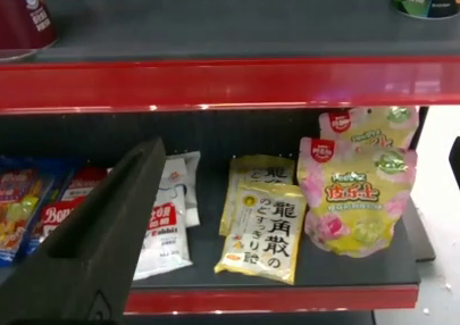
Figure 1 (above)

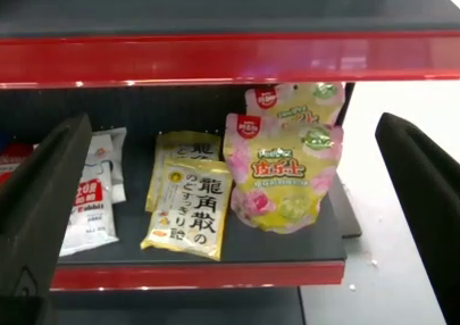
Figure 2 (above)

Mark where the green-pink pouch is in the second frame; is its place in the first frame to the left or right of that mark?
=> right
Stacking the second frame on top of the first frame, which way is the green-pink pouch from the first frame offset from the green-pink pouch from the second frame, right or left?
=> right
